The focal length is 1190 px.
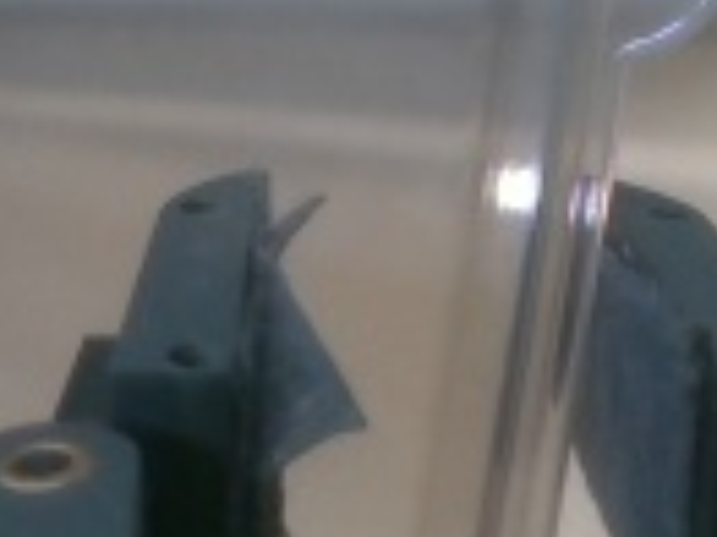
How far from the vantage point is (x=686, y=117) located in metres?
0.230

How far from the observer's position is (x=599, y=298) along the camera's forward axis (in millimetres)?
101

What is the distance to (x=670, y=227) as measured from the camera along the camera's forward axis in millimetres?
100

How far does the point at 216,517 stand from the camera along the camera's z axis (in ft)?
0.252

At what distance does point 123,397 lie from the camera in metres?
0.074

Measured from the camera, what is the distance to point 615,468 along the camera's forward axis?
0.307ft

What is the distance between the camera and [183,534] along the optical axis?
0.252 feet
